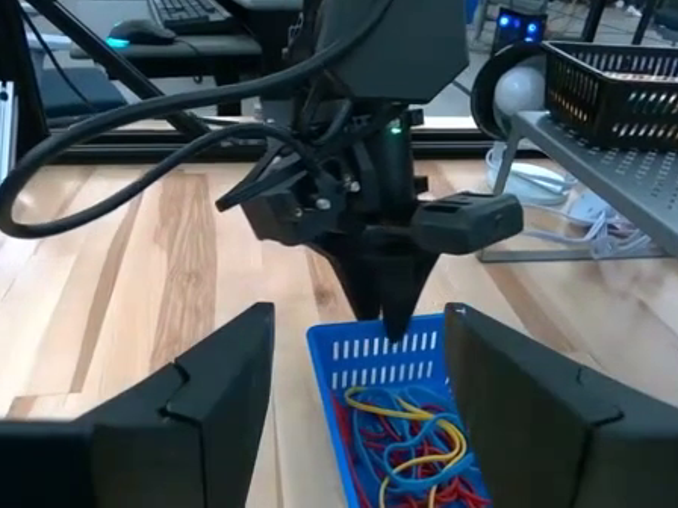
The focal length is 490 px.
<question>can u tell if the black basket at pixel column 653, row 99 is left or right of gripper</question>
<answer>Horizontally, the black basket at pixel column 653, row 99 is offset from the gripper to the right.</answer>
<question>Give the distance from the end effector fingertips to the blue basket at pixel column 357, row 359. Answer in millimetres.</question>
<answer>The blue basket at pixel column 357, row 359 sits 239 millimetres from the gripper's fingertips.</answer>
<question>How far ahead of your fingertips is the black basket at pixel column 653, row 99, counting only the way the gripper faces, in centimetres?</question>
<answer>Depth-wise, along the approach, the black basket at pixel column 653, row 99 lies in front of the fingers by 24.4 centimetres.</answer>
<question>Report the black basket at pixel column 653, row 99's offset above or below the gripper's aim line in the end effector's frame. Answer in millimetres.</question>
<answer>The gripper's vertical error to the black basket at pixel column 653, row 99, expressed in its own frame, is 28 millimetres up.</answer>
